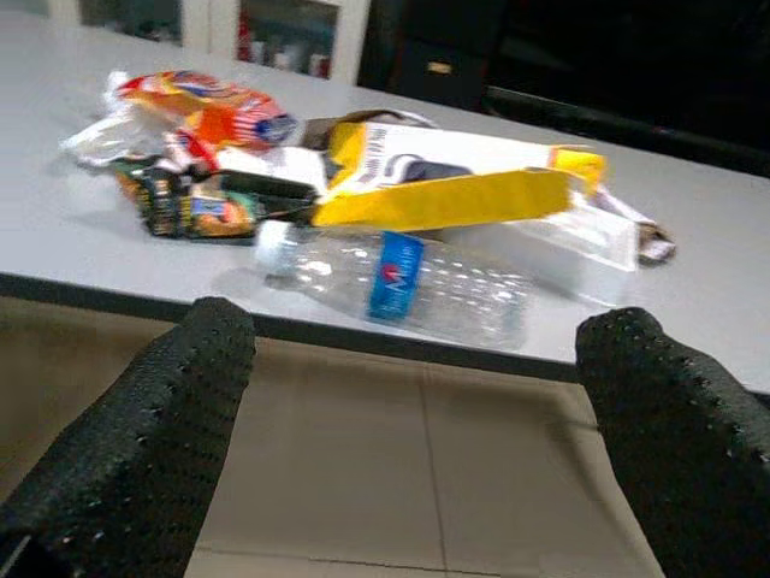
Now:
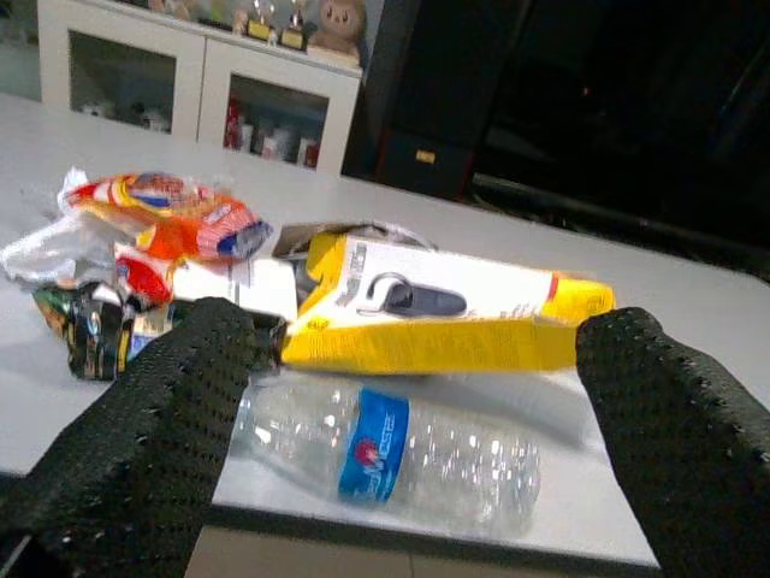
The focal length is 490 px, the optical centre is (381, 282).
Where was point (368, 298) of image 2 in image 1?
[388, 175]
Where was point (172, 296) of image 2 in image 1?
[222, 169]
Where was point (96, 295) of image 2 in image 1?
[160, 166]
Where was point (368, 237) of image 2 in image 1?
[386, 123]
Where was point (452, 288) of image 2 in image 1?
[461, 163]
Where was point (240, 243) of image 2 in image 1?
[272, 129]
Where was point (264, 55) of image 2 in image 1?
out of view
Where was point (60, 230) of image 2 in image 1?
[113, 123]
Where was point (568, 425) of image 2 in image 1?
[563, 281]
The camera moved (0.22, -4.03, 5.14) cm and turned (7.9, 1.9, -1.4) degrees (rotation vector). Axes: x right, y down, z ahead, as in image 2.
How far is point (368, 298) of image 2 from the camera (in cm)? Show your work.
Same point in image 1: (388, 175)
Lens distortion: small
Without the rotation = (388, 175) rotated by (-7.9, -1.9, 1.4) degrees = (373, 244)
Disparity in y = 244 - 298 = -54 px
Pixels from centre = 244 - 282 = -38 px
Depth = (focal length · move down - pixels from centre · move ahead) / disparity = (490 · (-4.03) - (-38) · 5.14) / (-54) = (-1974.7 - (-195.32)) / (-54) = -1779.38 / (-54) = 33.0 cm
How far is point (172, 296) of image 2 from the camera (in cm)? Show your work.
Same point in image 1: (222, 169)
Lens distortion: small
Without the rotation = (222, 169) rotated by (-7.9, -1.9, 1.4) degrees = (210, 234)
Disparity in y = 234 - 296 = -62 px
Pixels from centre = 234 - 282 = -48 px
Depth = (focal length · move down - pixels from centre · move ahead) / disparity = (490 · (-4.03) - (-48) · 5.14) / (-62) = (-1974.7 - (-246.72)) / (-62) = -1727.98 / (-62) = 27.9 cm
